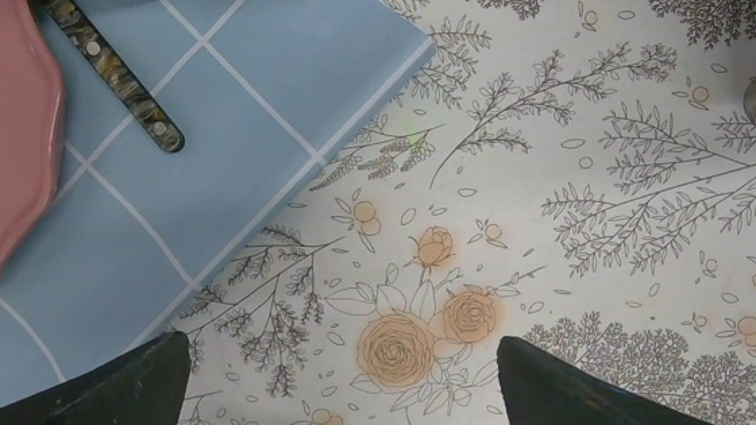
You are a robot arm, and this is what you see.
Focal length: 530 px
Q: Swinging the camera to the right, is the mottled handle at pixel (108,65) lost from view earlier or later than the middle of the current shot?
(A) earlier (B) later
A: A
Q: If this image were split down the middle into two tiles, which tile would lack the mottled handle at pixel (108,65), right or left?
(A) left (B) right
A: B
